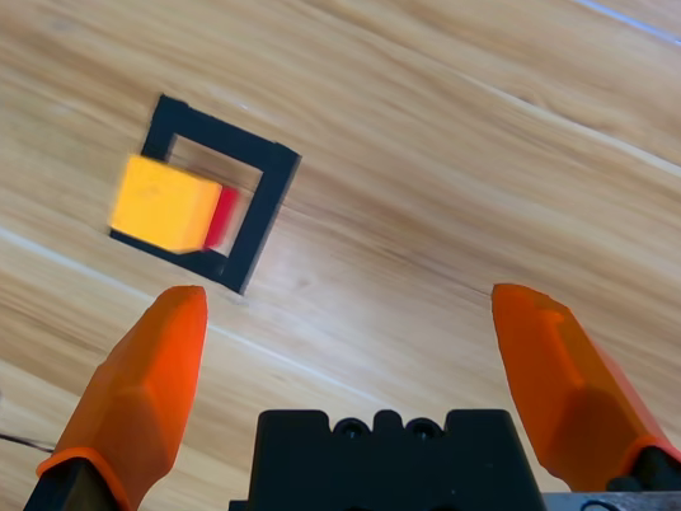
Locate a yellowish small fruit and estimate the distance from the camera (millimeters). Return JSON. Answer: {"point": null, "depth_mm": null}
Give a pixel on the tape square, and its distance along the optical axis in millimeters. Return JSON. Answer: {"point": [267, 201], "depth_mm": 333}
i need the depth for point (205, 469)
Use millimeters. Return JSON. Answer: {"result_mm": 351}
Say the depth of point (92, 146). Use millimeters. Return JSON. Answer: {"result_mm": 336}
